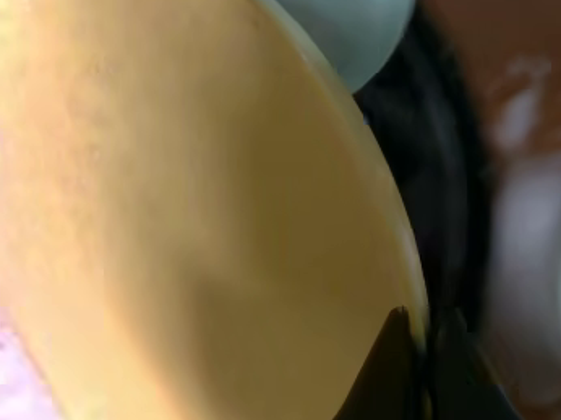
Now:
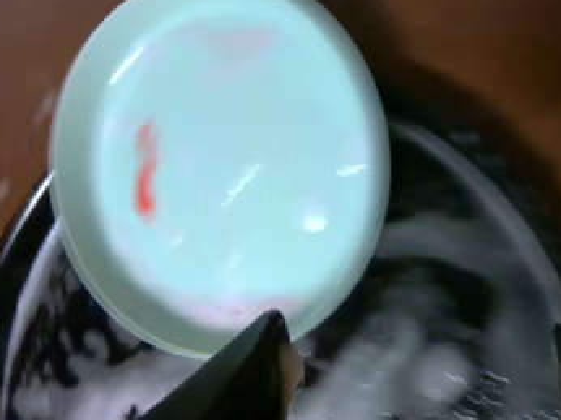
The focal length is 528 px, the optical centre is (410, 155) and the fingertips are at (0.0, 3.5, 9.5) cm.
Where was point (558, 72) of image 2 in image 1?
[489, 50]
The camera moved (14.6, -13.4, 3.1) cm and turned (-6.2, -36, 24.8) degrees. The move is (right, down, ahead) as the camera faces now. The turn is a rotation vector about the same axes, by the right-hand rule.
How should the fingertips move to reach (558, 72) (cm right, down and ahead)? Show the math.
Match in image 1: (489, 50)
Lens distortion: small
With the camera's turn undone = (489, 50) rotated by (6.2, 36, -24.8) degrees = (825, -181)
Disparity in x = 825 - 558 = 267 px
Pixels from centre = 825 - 410 = 415 px
Depth = (focal length * move right - pixels from centre * move ahead) / disparity = (528 * 14.6 - 415 * 3.1) / 267 = (7708.8 - 1286.5) / 267 = 6422.3 / 267 = 24.1 cm
Right of the camera = (x - centre x) * depth / focal length = (558 - 410) * 24.1 / 528 = 6.8 cm
Down from the camera = (y - centre y) * depth / focal length = (72 - 155) * 24.1 / 528 = -3.8 cm
Offset = (right, down, depth) - fingertips = (6.8, -3.8, 24.1) - (0.0, 3.5, 9.5) = (6.8, -7.3, 14.6) cm
Would the fingertips close on that exact spot? no
